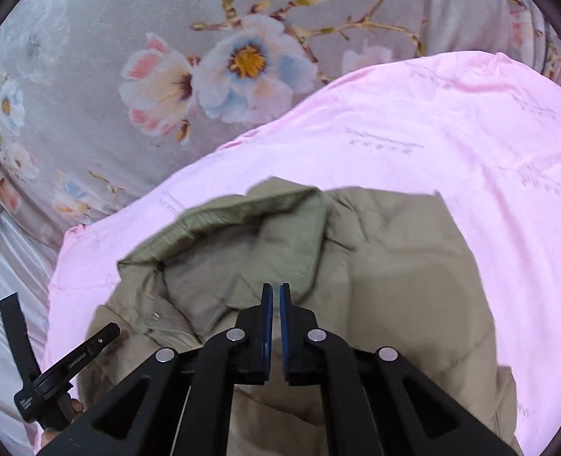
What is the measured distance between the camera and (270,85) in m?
0.353

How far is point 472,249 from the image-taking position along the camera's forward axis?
0.134 metres

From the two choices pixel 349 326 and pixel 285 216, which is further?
pixel 285 216

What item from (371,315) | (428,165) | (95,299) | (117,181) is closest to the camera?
(371,315)

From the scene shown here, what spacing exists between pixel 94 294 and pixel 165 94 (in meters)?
0.444

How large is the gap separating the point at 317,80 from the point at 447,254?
14.72 inches

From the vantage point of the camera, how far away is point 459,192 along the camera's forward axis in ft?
0.541

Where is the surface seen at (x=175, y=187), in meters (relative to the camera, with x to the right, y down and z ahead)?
(-0.195, -0.075, 0.392)

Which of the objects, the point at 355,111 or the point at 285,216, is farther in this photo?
the point at 355,111

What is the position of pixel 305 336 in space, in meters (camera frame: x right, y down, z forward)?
(0.010, 0.041, 0.081)

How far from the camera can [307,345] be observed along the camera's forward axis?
7.6 centimetres

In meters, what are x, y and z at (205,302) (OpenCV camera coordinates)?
(-0.074, 0.074, 0.212)

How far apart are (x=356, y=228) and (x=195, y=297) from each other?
0.566 feet

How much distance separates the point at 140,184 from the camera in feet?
1.612

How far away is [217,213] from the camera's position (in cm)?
20.7

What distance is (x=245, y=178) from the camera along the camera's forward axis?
1.039 ft

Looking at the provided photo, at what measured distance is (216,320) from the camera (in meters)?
0.197

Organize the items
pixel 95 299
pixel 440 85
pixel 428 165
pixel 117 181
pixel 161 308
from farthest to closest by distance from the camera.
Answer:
pixel 117 181 > pixel 95 299 > pixel 440 85 > pixel 161 308 > pixel 428 165

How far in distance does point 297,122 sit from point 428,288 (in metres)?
0.328

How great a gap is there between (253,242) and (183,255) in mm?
97

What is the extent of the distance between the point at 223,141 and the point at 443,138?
1.308 feet

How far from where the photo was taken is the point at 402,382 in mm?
52

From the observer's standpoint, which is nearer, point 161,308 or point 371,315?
point 371,315
